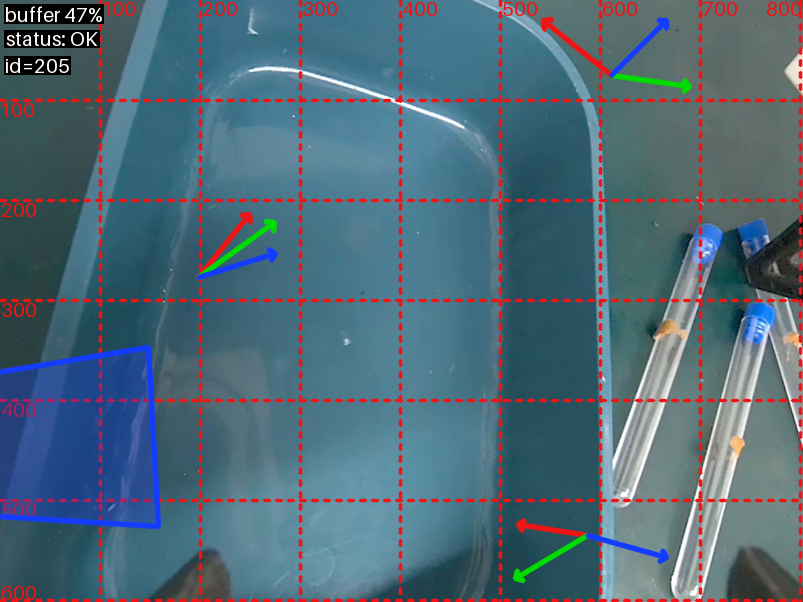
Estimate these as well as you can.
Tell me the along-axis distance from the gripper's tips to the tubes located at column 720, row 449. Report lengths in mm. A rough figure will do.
162 mm
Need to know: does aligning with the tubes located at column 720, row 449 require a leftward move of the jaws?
no
